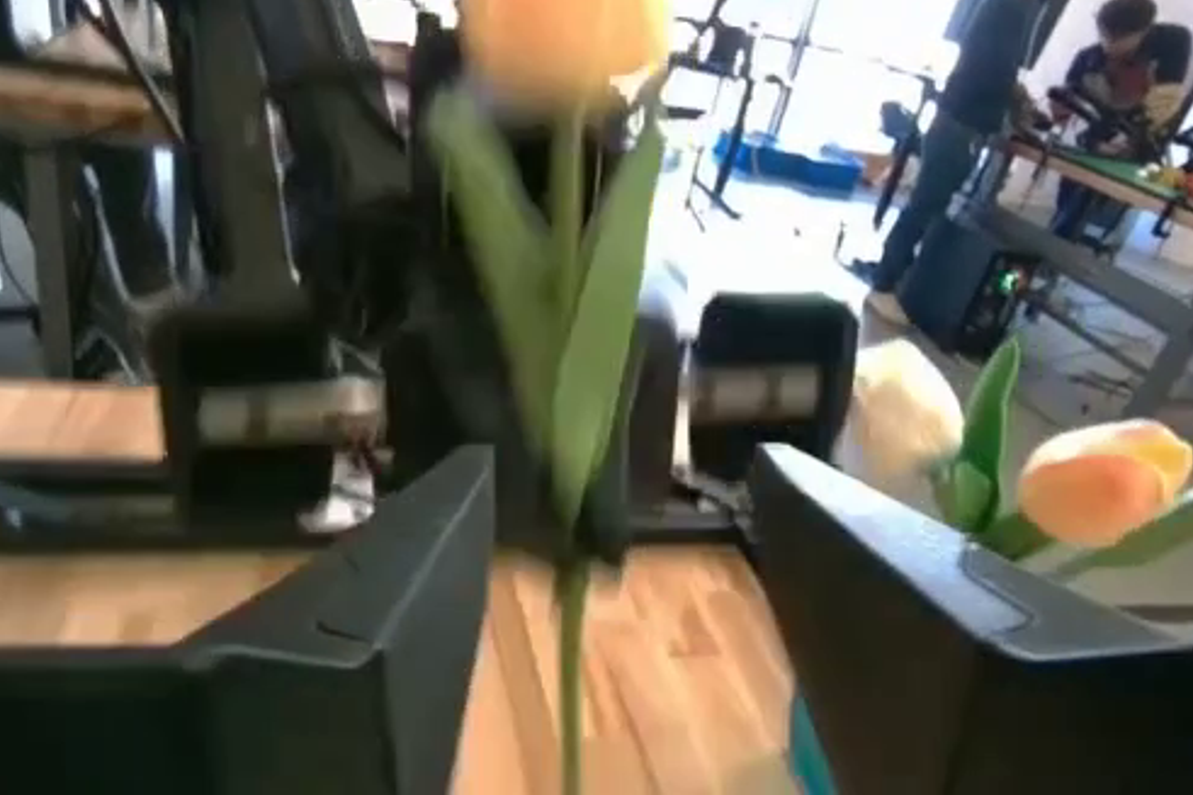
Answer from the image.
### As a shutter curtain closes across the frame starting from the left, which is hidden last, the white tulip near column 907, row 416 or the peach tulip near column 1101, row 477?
The peach tulip

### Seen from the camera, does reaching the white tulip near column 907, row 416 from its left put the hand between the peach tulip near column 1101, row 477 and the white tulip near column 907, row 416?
No

